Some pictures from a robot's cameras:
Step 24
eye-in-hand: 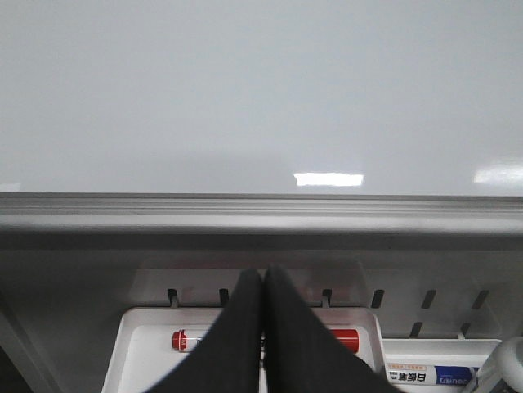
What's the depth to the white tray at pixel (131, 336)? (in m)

0.320

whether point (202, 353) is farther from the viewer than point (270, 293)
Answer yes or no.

no

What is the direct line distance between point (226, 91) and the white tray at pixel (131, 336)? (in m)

0.219

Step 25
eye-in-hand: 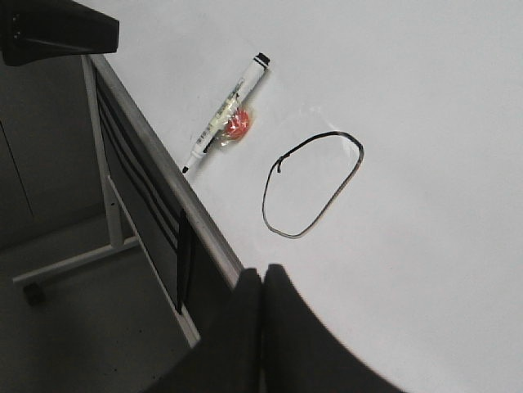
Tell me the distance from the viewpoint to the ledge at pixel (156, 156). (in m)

0.456

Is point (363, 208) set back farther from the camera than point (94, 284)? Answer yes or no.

no

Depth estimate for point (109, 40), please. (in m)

0.282

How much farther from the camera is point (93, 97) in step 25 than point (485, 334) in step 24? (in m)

0.479

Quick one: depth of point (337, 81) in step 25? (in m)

0.337

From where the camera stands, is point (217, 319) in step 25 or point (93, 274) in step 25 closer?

point (217, 319) in step 25

